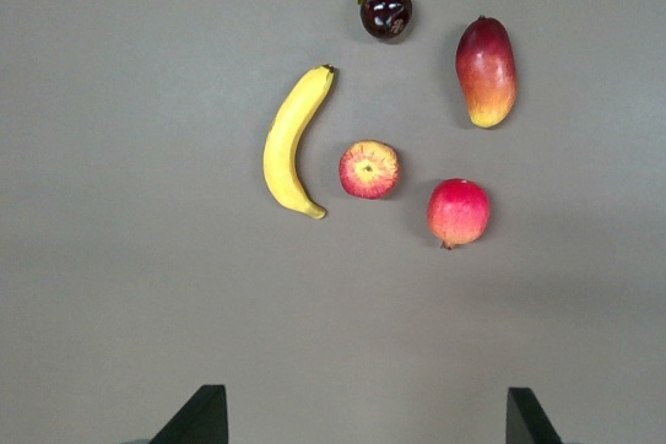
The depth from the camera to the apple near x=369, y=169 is 55.9 cm.
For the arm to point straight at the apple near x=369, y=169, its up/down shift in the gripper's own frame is 10.0 cm up.
